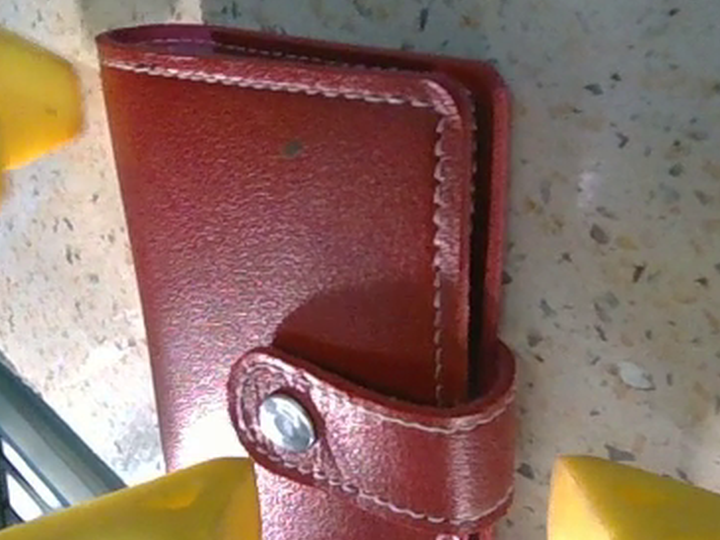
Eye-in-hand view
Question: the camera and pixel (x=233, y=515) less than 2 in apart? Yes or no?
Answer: No.

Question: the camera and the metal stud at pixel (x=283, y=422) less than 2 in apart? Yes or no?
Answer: No.

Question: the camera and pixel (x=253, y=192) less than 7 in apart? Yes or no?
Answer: Yes.

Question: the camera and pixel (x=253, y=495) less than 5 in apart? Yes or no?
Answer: Yes.

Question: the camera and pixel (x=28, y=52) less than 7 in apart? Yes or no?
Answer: Yes.

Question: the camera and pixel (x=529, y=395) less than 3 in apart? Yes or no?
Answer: No.

